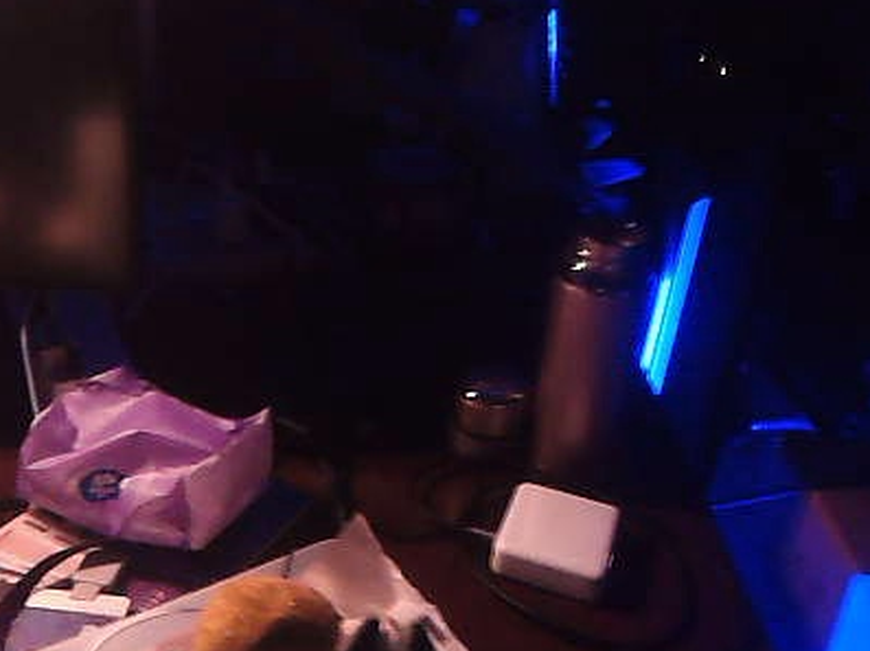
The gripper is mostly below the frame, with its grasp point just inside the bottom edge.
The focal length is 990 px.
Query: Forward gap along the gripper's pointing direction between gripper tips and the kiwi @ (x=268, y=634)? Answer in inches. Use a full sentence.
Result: Counting only the direction the gripper points, the kiwi @ (x=268, y=634) is ahead of the jaw tips by 10.4 in.
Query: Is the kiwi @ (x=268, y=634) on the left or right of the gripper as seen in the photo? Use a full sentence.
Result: Measured against the claw, the kiwi @ (x=268, y=634) lies left.
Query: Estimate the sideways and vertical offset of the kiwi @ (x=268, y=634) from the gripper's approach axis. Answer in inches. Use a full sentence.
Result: The in-plane displacement from the gripper axis to the kiwi @ (x=268, y=634) amounts to 4.0 in to the left and 12.7 in down.
